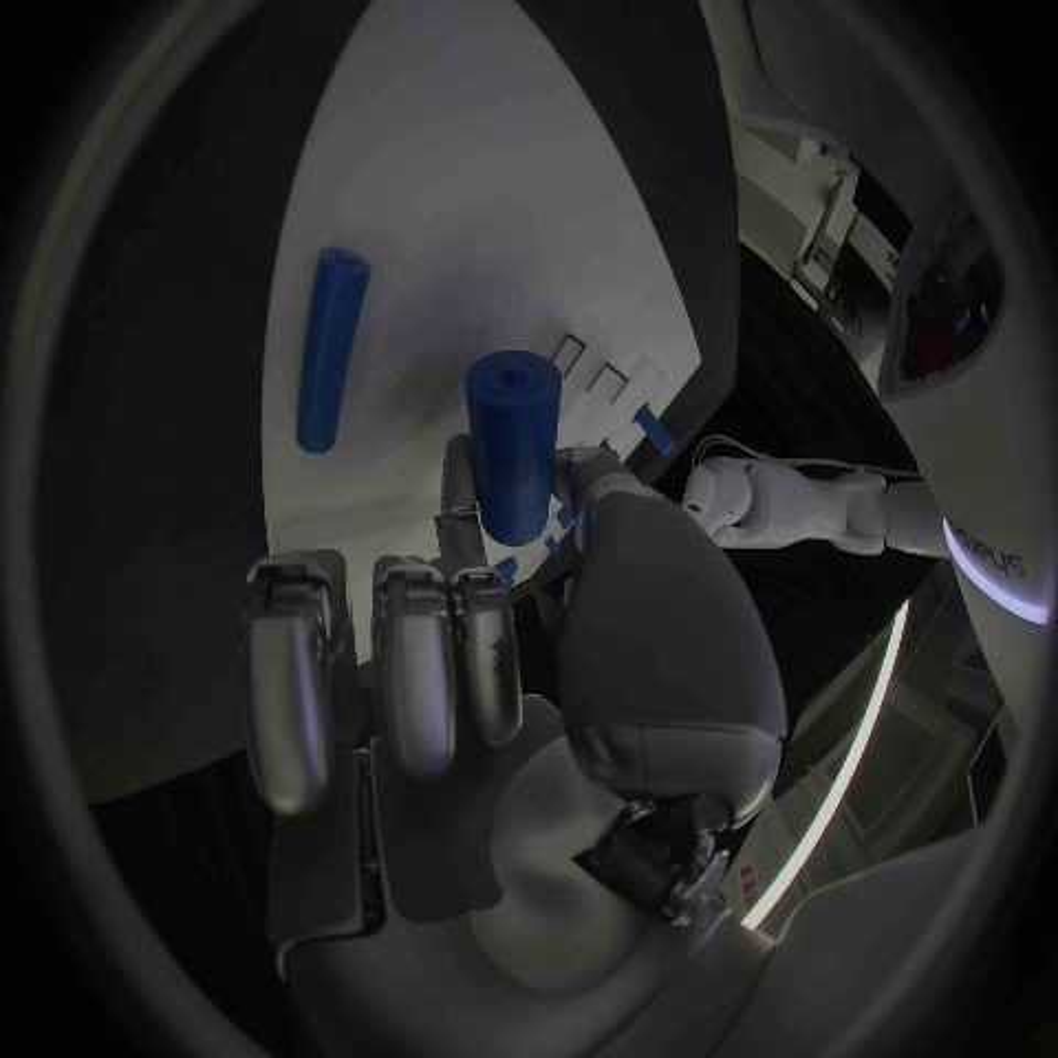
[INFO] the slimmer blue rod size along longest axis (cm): 5.1
